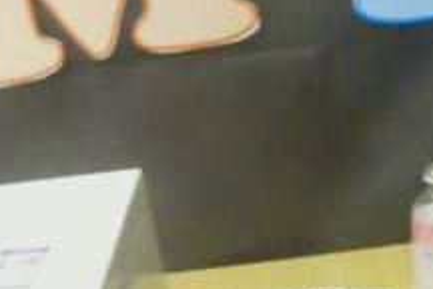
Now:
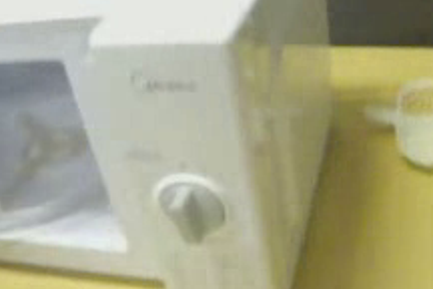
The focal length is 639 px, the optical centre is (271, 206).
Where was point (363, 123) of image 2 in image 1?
out of view
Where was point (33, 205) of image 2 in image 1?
out of view
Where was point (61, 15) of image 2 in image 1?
out of view
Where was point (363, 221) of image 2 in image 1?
out of view
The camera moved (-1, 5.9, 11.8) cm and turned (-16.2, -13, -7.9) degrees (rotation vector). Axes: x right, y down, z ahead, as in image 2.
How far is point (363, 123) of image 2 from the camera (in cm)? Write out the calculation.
Match in image 1: out of view, so can't triangulate
Depth ≈ 63.1 cm
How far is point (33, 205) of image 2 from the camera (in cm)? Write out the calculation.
Match in image 1: out of view, so can't triangulate
Depth ≈ 50.7 cm
